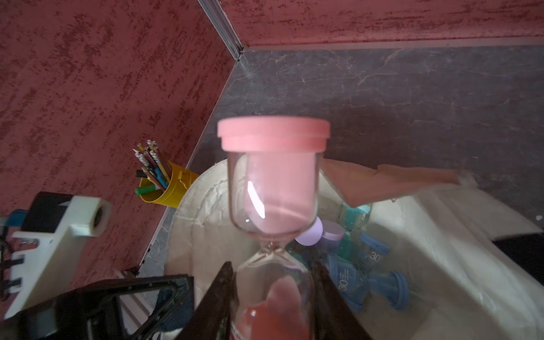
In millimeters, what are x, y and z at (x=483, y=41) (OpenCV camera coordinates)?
(404, -221, 358)

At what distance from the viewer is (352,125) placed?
0.402m

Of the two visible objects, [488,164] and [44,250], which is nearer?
[44,250]

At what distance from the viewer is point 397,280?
26.1 centimetres

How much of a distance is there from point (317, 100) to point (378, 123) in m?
0.143

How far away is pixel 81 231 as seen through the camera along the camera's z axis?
0.543 ft

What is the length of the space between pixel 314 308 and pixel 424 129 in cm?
39.7

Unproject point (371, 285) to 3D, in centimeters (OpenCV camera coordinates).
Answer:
(14.7, 15.8, 27.3)

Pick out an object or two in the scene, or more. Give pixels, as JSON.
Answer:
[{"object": "pink hourglass", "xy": [273, 176]}]

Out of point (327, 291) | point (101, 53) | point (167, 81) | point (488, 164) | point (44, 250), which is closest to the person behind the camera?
point (327, 291)

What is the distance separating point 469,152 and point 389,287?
24.6 cm

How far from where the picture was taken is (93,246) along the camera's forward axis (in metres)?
0.442

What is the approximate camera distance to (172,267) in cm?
19.5

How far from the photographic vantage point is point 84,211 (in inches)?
6.59

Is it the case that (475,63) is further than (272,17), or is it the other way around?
(272,17)

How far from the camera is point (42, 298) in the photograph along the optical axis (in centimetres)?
14.6

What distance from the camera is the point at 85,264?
0.435m

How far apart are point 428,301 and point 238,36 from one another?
0.741 m
